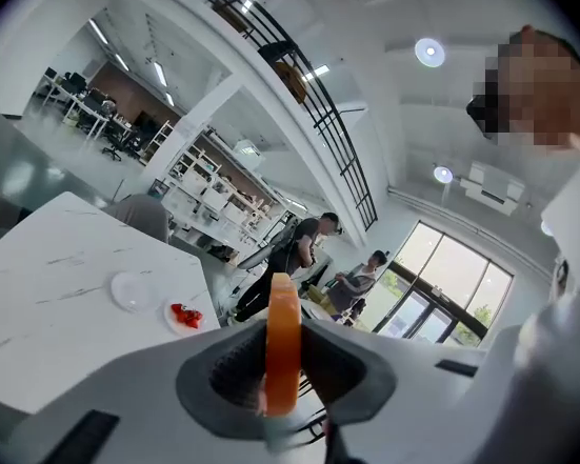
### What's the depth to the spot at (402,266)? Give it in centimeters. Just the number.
416.8

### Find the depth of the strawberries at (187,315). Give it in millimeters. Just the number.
376

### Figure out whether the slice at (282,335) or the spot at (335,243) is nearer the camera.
slice at (282,335)

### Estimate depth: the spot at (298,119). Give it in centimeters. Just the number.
218.3

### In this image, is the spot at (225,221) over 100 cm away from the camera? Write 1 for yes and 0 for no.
1

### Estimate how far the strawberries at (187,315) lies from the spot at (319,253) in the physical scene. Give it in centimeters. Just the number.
500.0

